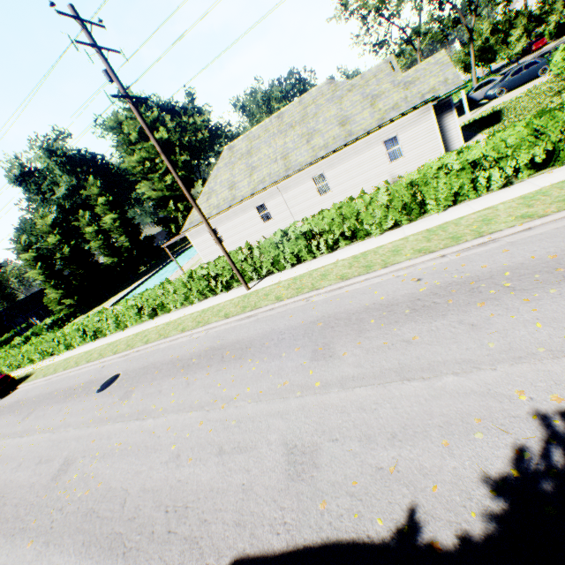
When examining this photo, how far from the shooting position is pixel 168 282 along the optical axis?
663 inches

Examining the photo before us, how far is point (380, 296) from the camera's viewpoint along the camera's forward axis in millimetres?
8047

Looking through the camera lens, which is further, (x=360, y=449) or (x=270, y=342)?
(x=270, y=342)

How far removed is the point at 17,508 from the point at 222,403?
6.57 m

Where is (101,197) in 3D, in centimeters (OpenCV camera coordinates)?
(-2988, -1403, 4653)

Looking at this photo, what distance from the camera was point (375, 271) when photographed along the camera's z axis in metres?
9.18

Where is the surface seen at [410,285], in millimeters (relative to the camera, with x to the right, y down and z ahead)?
(3538, 85, 7781)

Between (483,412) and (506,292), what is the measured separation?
2.98 meters

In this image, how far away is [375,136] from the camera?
1791cm

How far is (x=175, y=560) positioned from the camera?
4.55 metres

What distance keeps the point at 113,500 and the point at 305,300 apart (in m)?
7.31

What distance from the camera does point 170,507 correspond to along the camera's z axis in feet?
17.8

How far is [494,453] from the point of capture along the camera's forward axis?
371 centimetres

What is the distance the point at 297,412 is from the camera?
19.3 ft

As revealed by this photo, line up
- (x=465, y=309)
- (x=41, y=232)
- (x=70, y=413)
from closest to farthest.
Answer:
(x=465, y=309)
(x=70, y=413)
(x=41, y=232)

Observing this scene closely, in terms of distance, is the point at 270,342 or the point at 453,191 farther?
the point at 453,191

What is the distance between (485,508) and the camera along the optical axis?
3305mm

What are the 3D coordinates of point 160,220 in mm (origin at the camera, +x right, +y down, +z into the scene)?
(-21546, -10967, 49781)

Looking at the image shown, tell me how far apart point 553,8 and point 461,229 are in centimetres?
5853

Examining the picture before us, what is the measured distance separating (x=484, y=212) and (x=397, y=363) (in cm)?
654

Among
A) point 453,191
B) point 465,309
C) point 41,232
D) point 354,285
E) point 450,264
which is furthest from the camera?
point 41,232

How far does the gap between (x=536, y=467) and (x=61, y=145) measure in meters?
65.1

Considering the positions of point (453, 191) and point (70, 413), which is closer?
point (453, 191)
